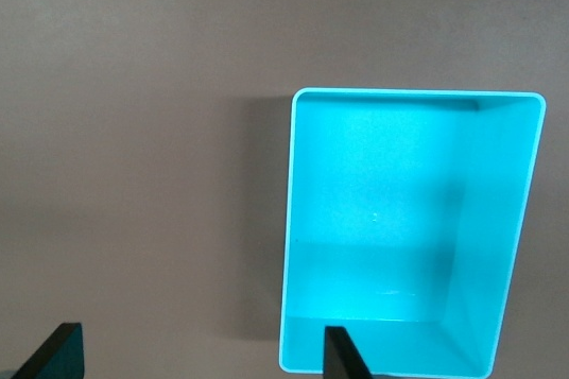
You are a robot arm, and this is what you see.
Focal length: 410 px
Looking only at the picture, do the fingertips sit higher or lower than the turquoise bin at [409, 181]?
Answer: lower
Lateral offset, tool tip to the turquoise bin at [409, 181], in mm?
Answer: right by 231 millimeters
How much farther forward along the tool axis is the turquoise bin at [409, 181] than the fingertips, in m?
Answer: 0.346 meters
